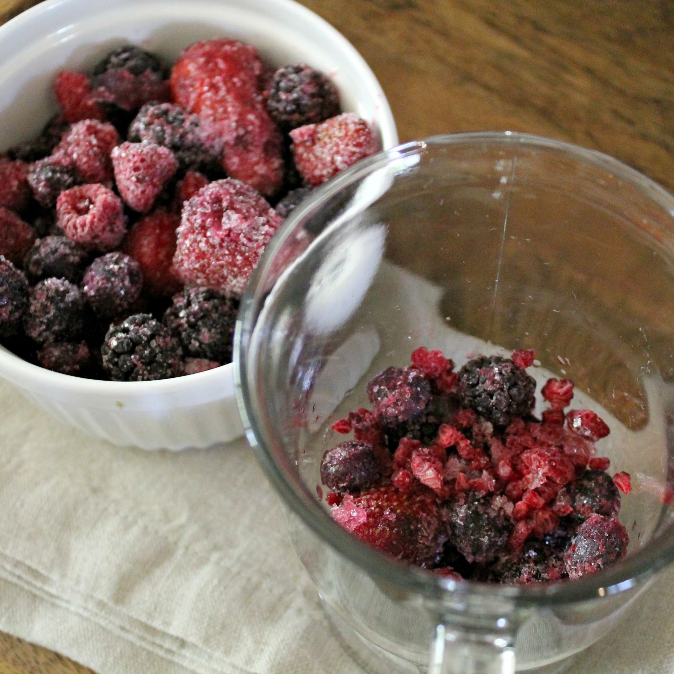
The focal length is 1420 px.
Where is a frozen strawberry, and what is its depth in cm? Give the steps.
Position in the image: (394, 523)
Endpoints: (336, 505), (444, 539)
Apparent size = √((444 - 336)² + (539 - 505)²) = 113 px
Real size ≈ 2.7 cm
Depth = focal length · real size / apparent size = 1420 · 2.7 / 113 = 33.9 cm
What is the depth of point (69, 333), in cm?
37.5
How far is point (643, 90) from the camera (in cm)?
46.2
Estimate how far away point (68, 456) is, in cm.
40.0
